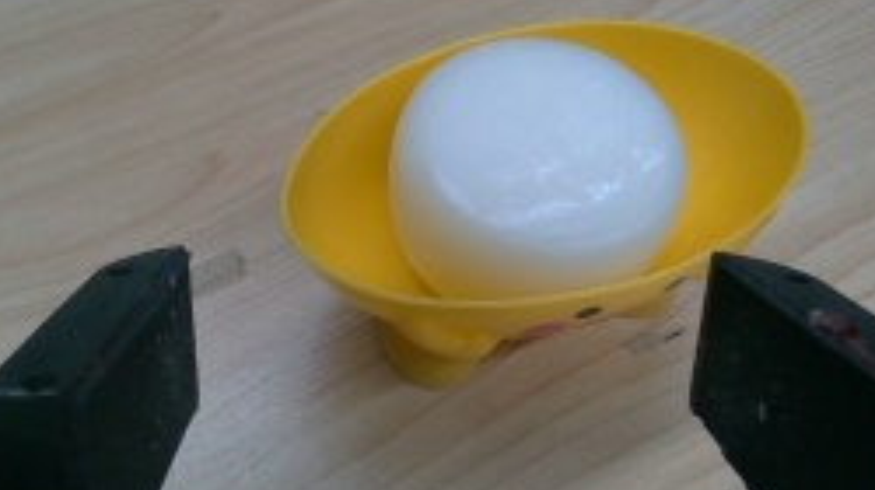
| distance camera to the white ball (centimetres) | 16.0 |
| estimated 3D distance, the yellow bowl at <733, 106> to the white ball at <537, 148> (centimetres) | 6.7 |
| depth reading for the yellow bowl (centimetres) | 19.2 |
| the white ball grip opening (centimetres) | 6.3 |
